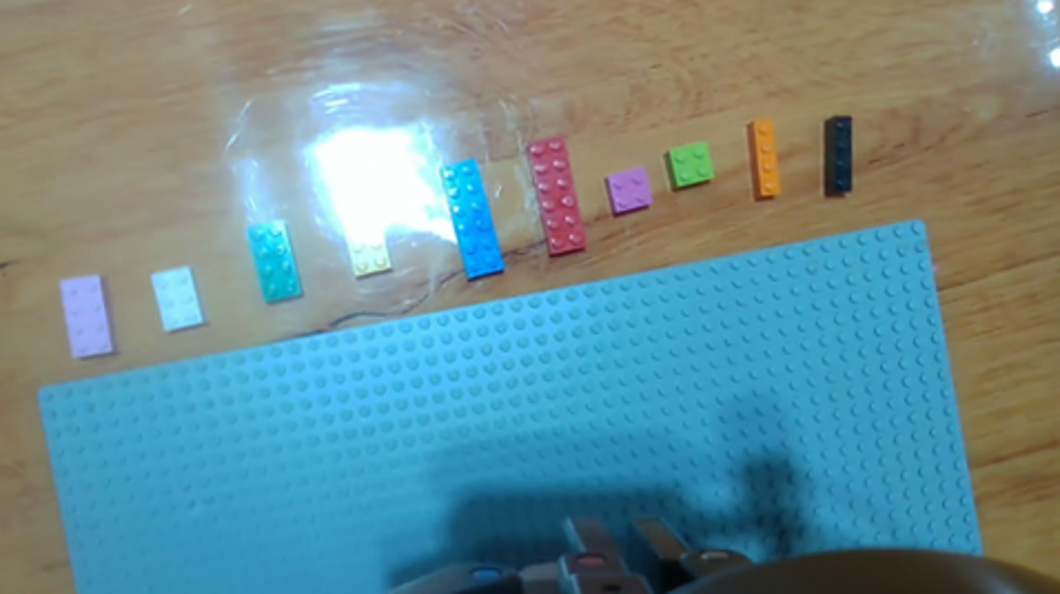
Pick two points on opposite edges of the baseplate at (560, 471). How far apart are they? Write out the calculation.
True size: about 38.4 cm
Edge pixels: (73, 565), (953, 397)
Size in pixels = sqrt((953 - 73)^2 + (565 - 397)^2) = 896 px
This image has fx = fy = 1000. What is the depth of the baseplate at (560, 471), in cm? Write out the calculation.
Depth = focal length * true size / size in pixels = 1000 * 38.4 / 896 = 42.9 cm
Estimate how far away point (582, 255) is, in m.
0.432
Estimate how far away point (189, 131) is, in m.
0.423
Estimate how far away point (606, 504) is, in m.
0.431
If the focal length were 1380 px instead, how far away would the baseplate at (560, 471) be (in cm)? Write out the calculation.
Depth = focal length * true size / size in pixels = 1380 * 38.4 / 896 = 59.1 cm
